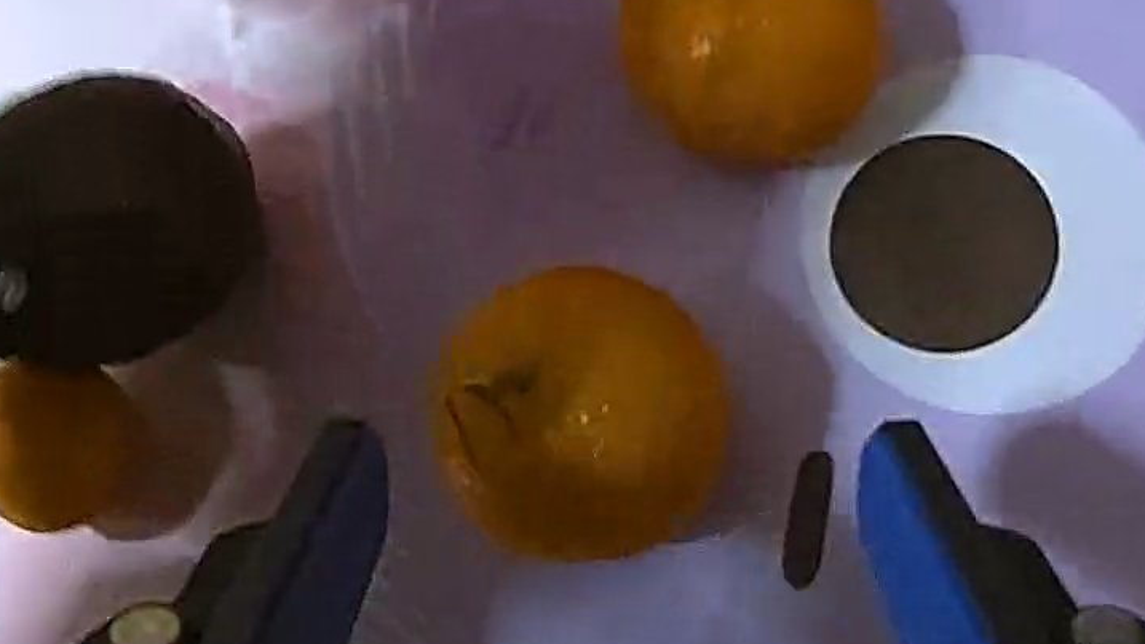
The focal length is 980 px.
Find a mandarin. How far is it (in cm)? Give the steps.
Location: (580, 411)
Endpoints: (431, 414), (732, 414)
Apparent size = 732 - 431 = 301 px
Physical size: about 4.3 cm
Distance from the camera = focal length * physical size / apparent size = 980 * 4.3 / 301 = 14.0 cm
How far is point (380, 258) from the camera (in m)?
0.189
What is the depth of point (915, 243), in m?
0.162
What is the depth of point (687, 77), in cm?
15.4
